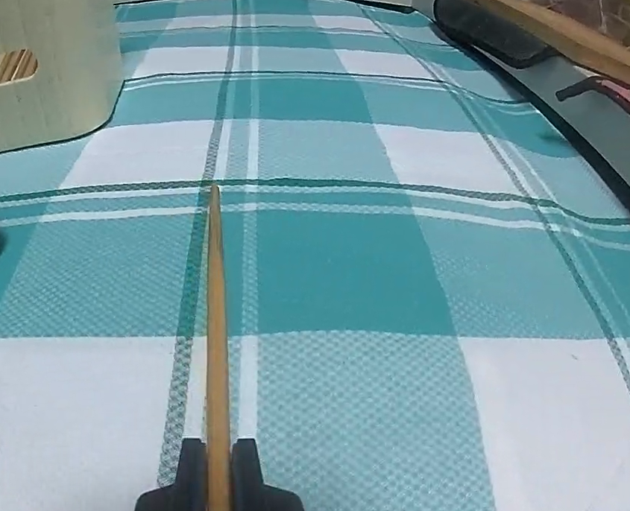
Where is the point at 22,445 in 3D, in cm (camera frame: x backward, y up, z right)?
(-10.8, -5.6, -8.7)

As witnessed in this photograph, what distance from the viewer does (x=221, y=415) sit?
12.2 cm

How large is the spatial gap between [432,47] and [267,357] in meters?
0.46

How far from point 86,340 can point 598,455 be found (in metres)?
0.19

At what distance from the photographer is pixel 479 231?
0.21 m

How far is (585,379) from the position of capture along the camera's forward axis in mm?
153

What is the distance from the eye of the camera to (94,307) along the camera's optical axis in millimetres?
153

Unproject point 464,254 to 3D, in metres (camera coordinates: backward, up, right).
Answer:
(-0.197, 0.002, 0.067)

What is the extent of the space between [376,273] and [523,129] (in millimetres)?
233

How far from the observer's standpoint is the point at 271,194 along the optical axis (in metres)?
0.22

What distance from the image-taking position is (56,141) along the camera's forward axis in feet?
0.82

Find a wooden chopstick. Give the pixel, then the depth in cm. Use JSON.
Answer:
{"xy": [217, 322], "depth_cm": 14.8}

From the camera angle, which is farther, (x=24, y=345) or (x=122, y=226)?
(x=122, y=226)

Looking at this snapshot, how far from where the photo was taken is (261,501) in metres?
0.08

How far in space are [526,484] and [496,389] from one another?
0.115 ft

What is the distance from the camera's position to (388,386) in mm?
142

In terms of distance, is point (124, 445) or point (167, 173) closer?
point (124, 445)

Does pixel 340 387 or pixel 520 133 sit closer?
pixel 340 387
